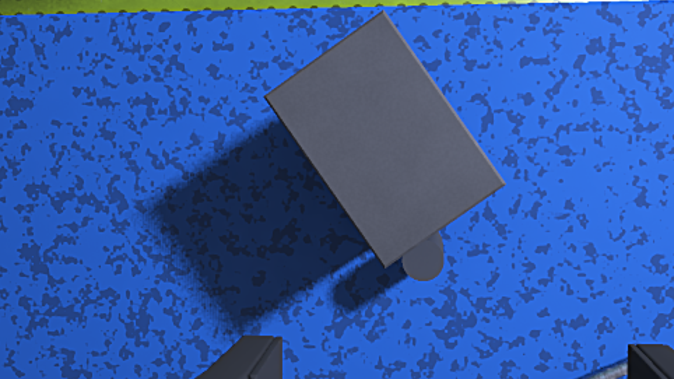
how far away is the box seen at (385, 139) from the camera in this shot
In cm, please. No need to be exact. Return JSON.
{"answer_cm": 16}
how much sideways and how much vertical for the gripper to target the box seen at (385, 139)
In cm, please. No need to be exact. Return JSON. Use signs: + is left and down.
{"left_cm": 2, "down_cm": -6}
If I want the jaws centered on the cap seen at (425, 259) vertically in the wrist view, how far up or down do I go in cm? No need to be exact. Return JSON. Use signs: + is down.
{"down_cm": -2}
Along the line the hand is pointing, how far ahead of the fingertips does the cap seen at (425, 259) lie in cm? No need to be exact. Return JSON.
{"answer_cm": 4}
